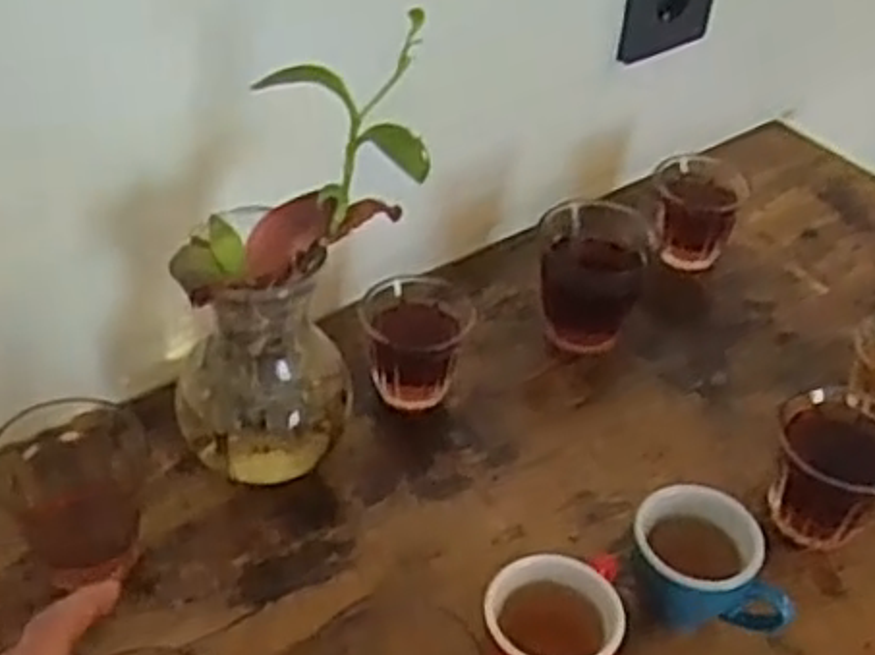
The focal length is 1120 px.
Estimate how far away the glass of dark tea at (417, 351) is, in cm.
69.3
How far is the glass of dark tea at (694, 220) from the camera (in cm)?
80.2
